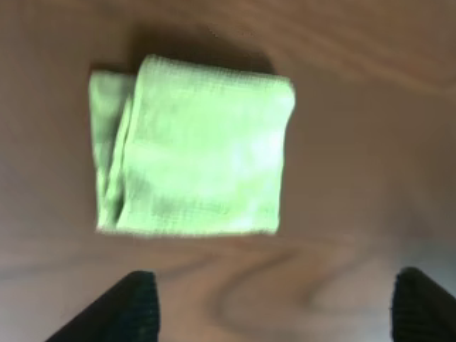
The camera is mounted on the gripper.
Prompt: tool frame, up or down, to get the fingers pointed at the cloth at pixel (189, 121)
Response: down

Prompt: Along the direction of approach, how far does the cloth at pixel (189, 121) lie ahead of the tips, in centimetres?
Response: 22

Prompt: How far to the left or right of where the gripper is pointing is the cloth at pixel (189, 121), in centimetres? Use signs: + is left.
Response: +5

